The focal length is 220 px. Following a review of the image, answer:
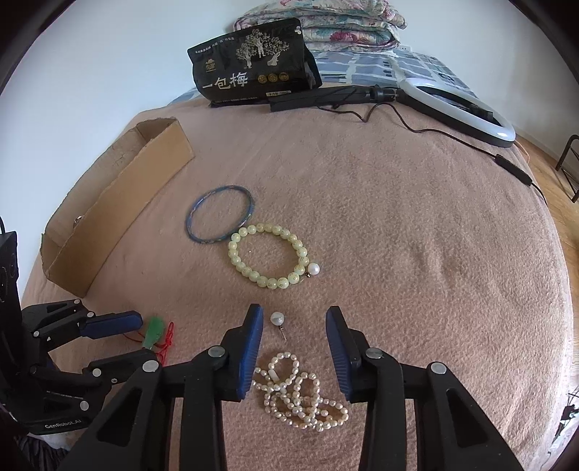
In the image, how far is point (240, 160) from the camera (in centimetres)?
24.1

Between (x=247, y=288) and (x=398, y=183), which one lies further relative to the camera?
(x=398, y=183)

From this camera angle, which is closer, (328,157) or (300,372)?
(300,372)

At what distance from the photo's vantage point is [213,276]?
16.6 centimetres

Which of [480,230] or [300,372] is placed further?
[480,230]

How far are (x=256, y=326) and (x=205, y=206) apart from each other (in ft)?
0.504

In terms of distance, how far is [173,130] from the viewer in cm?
21.7

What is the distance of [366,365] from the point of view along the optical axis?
2.82 inches

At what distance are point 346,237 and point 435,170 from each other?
13.9 centimetres

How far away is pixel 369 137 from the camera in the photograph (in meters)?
0.233

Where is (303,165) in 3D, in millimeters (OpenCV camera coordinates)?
(13, -90, 219)

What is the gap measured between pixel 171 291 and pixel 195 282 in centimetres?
2.4

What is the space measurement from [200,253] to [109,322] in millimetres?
102

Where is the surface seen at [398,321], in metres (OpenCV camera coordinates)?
(0.069, 0.045, 0.128)

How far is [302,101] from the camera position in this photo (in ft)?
0.939

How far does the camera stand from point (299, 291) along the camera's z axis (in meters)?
0.150

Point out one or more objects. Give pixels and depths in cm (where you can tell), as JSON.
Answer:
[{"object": "bed", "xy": [398, 217], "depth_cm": 16.7}, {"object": "bead bracelet", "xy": [270, 255]}, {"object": "bangle", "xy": [219, 214]}]

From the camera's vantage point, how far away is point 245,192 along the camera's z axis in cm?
20.9
